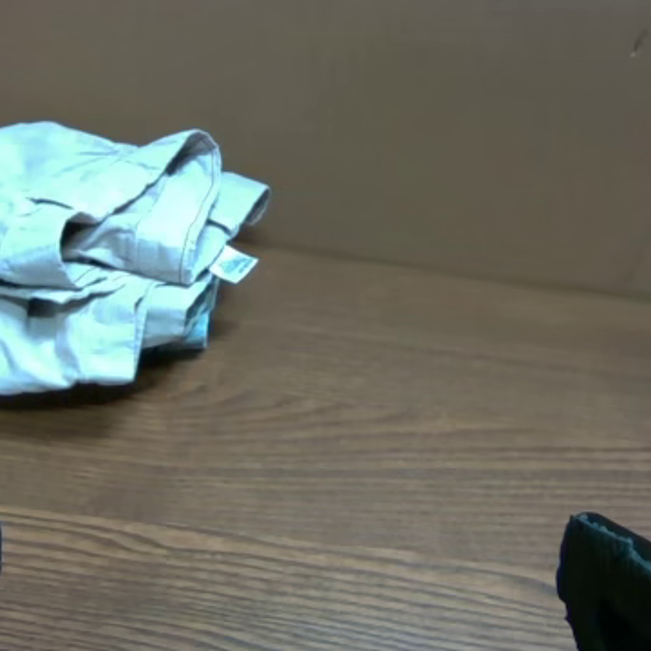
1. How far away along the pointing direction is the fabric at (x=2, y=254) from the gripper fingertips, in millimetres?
approximately 243 millimetres
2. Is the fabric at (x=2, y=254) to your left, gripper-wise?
yes
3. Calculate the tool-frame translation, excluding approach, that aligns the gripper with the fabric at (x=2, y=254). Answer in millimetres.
159 millimetres to the left and 36 millimetres down
